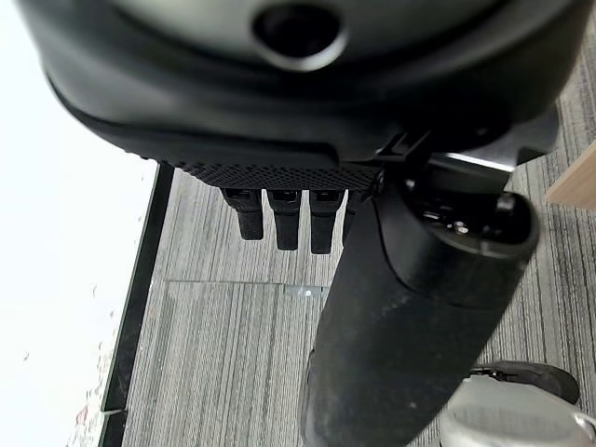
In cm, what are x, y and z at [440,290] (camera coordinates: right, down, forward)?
(3.1, 1.4, 6.8)

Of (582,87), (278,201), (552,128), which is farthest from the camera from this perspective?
(582,87)

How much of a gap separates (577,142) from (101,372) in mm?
1001

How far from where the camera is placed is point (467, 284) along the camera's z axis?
0.215 ft

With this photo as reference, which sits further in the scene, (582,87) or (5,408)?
(582,87)

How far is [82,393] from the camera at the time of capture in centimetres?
53.7

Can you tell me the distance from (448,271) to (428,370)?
1.42 inches

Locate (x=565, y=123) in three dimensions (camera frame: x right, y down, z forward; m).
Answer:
(0.462, -0.200, 0.511)

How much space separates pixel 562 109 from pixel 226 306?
749mm

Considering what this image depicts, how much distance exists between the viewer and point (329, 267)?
0.57 metres

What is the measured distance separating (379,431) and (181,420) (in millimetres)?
615

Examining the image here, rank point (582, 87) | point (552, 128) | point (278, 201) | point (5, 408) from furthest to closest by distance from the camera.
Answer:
1. point (582, 87)
2. point (5, 408)
3. point (278, 201)
4. point (552, 128)

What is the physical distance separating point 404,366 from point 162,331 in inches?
26.08

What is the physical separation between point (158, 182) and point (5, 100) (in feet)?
0.99

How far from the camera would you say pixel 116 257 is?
0.61 m

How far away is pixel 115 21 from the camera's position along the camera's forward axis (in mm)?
45

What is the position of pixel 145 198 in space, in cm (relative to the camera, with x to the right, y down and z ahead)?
(-39.1, -8.3, 67.4)

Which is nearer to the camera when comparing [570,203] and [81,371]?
[570,203]

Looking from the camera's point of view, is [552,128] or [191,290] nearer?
[552,128]

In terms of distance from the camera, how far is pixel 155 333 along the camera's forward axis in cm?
62.3

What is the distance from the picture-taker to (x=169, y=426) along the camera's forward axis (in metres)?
0.56

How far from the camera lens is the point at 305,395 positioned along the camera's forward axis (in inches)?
4.78

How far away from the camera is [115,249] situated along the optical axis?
605mm
